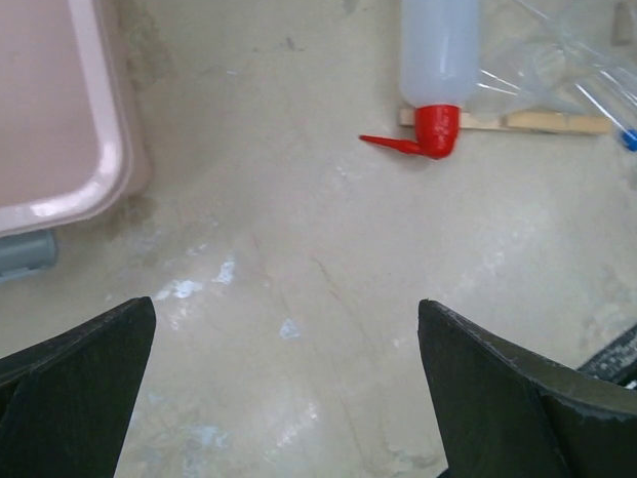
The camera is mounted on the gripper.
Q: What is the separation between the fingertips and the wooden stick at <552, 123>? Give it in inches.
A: 12.6 in
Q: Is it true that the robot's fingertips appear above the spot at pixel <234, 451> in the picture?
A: yes
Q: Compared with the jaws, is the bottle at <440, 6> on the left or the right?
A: right
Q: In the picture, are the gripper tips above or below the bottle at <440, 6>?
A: below
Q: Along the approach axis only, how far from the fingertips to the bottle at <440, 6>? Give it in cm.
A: 25.1 cm
